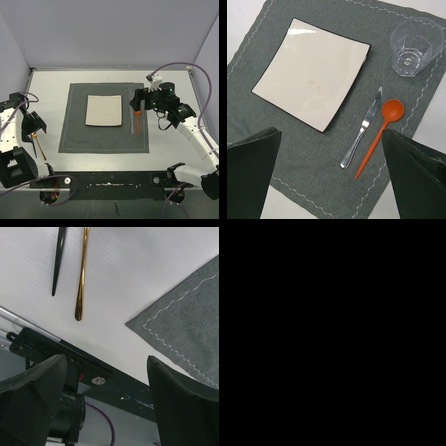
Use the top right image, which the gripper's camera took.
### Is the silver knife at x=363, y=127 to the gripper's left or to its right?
right

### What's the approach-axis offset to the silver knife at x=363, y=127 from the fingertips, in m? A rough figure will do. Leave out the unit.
0.12

